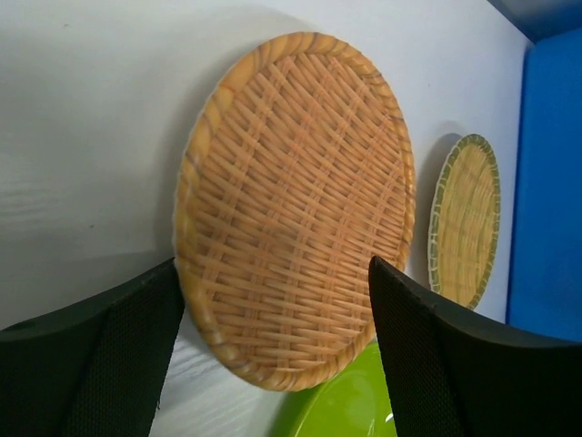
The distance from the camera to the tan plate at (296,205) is eighteen centimetres.
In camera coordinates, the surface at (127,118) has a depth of thirteen centimetres.
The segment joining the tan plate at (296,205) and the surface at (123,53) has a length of ten centimetres.
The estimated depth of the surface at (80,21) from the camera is eleven centimetres.
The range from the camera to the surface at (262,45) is fourteen centimetres.
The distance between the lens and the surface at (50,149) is eleven centimetres.
